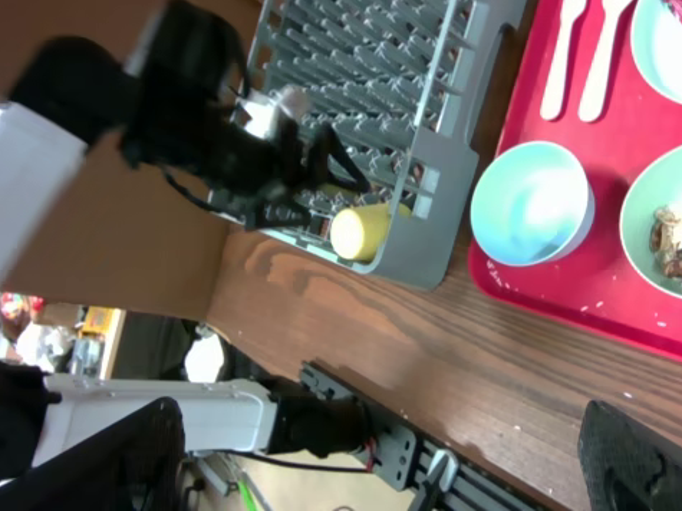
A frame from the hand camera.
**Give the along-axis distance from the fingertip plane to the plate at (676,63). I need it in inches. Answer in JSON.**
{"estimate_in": 14.1}

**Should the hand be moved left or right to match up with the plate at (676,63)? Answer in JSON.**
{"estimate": "right"}

